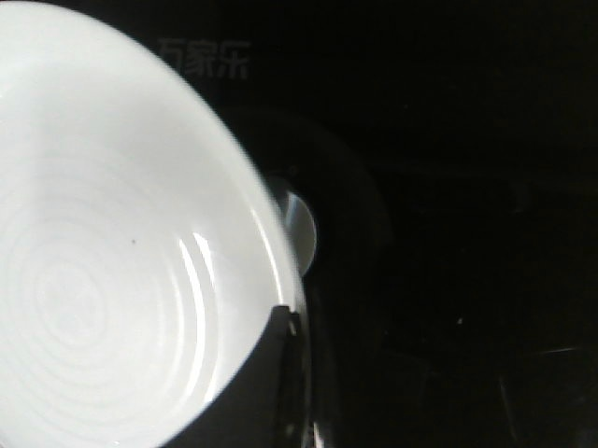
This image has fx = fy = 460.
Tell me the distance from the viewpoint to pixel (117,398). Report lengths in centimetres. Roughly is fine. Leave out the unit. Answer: 14
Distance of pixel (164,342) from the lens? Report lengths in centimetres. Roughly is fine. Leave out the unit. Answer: 14
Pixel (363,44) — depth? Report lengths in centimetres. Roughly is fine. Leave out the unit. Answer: 17
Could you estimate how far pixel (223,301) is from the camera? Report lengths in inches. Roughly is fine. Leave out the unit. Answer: 5
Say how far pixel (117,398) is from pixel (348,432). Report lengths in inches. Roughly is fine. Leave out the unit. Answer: 4
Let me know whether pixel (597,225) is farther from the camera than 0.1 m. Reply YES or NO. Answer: YES.
